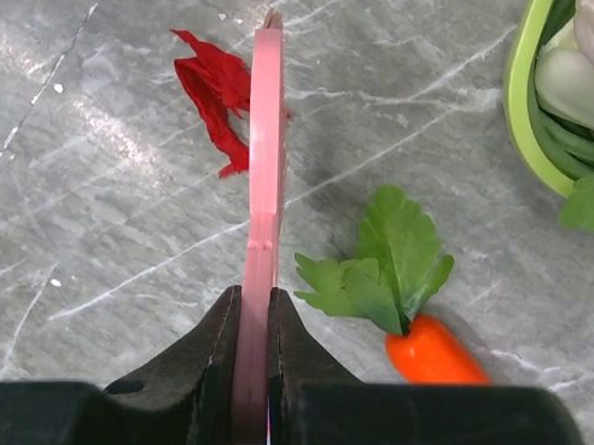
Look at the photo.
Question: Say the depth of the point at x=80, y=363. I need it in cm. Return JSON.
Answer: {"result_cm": 36.5}

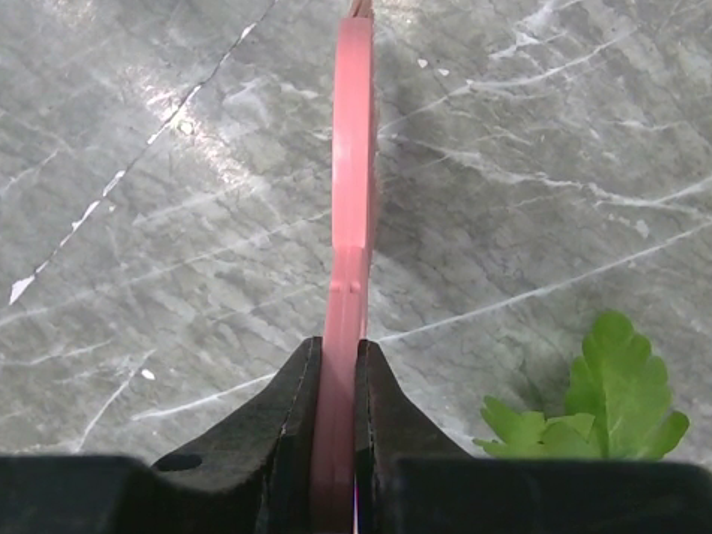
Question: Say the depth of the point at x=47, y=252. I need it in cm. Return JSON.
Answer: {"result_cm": 32.7}

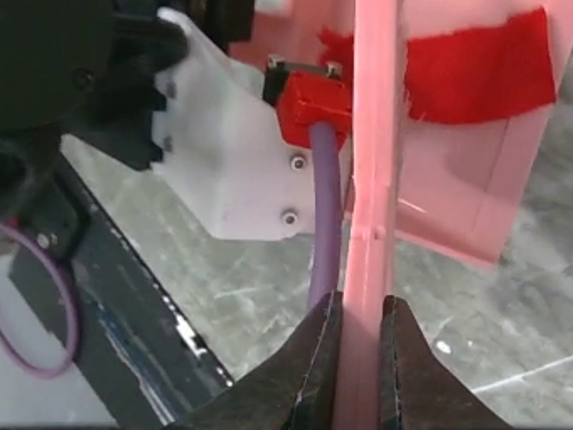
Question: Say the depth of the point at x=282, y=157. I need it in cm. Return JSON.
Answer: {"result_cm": 21.0}

